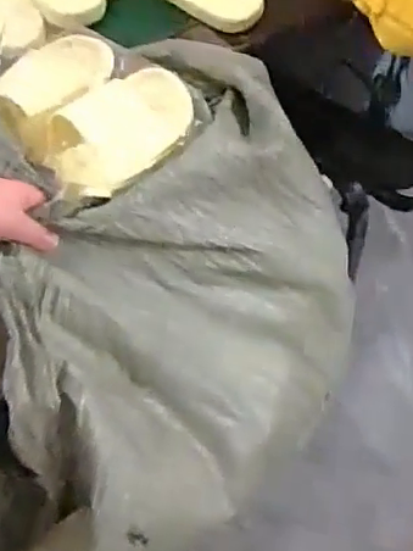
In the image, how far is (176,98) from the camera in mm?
688

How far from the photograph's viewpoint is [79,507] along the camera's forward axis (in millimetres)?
648

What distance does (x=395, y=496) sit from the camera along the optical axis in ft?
4.666

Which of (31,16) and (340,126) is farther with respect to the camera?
(340,126)

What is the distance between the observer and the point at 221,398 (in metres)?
0.739

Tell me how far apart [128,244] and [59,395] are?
0.148 m

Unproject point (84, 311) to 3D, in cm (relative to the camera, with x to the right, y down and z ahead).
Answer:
(-10.7, 3.1, 66.7)

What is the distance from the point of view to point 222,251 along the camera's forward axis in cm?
72.1

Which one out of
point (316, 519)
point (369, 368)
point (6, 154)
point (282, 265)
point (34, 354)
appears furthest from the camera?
point (369, 368)

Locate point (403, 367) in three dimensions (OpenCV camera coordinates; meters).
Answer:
(0.404, 0.186, 1.556)

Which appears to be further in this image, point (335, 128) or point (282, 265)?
point (335, 128)

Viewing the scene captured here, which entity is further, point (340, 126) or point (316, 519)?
point (316, 519)

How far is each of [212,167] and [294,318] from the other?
21.6cm

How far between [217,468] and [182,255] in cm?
20.6

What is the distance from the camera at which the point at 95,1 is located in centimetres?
88.6

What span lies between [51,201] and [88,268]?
0.068m

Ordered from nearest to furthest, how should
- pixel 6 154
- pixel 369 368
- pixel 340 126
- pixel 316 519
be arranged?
pixel 6 154, pixel 340 126, pixel 316 519, pixel 369 368

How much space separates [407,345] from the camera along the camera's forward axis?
1563 millimetres

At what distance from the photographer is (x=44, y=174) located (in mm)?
676

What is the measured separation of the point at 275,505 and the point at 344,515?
124 millimetres

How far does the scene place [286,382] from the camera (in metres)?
0.807

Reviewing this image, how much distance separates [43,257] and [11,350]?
83 mm

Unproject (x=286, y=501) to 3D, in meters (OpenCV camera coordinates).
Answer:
(0.148, 0.410, 1.428)
